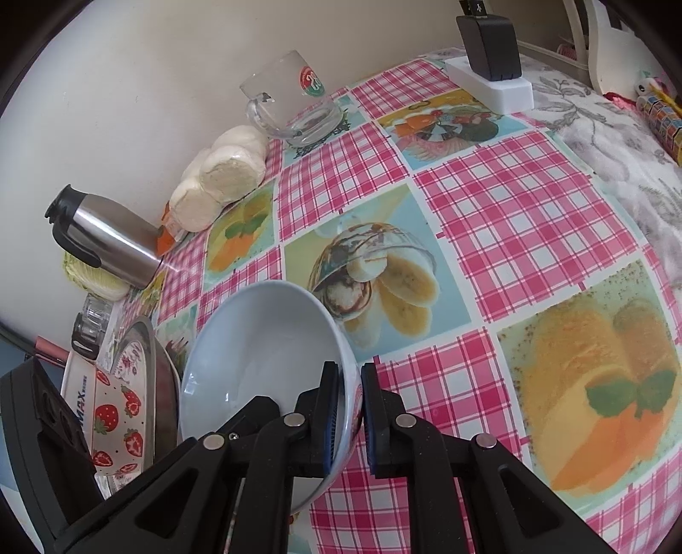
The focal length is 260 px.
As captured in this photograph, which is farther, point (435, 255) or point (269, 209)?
point (269, 209)

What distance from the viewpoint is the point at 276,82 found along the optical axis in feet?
0.666

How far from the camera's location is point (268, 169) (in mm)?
310

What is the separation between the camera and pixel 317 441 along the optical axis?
0.228 feet

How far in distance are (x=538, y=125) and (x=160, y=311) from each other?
0.499 m

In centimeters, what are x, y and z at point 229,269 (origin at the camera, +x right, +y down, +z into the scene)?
(-12.0, -3.2, 25.2)

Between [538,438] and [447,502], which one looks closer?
[447,502]

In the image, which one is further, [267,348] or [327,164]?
[327,164]

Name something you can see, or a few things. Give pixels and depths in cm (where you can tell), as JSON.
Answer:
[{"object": "strawberry-print bowl", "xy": [114, 409]}, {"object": "pale blue bowl", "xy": [264, 341], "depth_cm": 15.1}, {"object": "black charger", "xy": [492, 48]}, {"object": "steel flask", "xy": [111, 238]}, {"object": "round metal pan", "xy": [164, 383], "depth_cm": 15.7}, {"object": "glass mug", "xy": [294, 106]}]

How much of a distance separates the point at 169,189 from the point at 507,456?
2.174ft

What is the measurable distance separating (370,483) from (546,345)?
0.384ft

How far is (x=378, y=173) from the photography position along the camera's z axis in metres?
0.198

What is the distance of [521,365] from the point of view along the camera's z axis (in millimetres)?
105

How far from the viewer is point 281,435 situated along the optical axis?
69 millimetres

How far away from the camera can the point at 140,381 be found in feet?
0.753

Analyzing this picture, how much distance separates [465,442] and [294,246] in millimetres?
190

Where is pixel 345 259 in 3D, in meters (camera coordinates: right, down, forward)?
(0.000, -0.029, 0.182)

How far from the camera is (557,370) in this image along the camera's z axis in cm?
9.4
